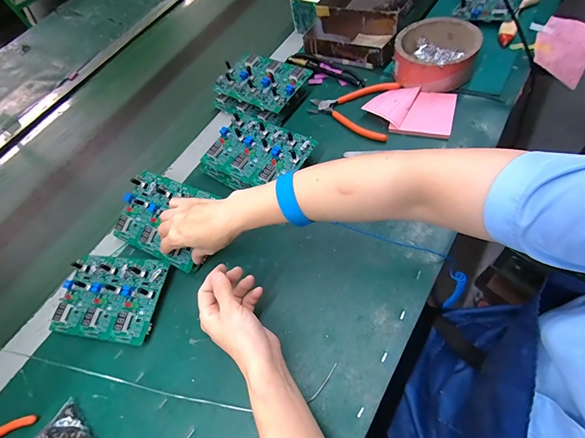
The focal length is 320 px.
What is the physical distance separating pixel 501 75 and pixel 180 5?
0.793 metres

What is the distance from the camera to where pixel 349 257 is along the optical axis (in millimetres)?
401

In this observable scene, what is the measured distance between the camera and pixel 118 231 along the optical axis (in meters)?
0.465

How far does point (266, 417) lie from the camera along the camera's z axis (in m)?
0.276

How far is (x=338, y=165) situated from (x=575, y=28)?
57.0 cm

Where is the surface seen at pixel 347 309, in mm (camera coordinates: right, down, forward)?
(63, 105, 371)

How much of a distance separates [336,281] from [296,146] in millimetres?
200

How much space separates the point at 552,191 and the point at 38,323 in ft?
1.904

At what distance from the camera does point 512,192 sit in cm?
21.8

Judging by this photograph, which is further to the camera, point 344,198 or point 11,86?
point 11,86

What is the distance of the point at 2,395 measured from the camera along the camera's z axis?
1.310ft

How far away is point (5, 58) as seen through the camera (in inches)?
35.14

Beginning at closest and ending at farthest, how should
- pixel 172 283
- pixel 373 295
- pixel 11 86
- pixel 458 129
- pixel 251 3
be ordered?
pixel 373 295, pixel 172 283, pixel 458 129, pixel 251 3, pixel 11 86

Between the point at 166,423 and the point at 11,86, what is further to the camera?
the point at 11,86

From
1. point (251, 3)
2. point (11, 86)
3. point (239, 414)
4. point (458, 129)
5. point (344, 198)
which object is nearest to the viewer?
point (344, 198)

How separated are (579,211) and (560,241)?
2.4cm

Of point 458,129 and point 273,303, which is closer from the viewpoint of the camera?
point 273,303

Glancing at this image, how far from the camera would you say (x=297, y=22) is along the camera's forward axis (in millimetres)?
642

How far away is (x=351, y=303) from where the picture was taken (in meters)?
0.373

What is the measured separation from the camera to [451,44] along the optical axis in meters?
0.539

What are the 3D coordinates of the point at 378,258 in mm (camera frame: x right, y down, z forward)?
(105, 48, 394)

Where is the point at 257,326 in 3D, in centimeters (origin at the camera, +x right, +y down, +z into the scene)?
(-3.3, 10.2, 30.5)

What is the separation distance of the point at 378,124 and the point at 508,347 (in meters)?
0.342
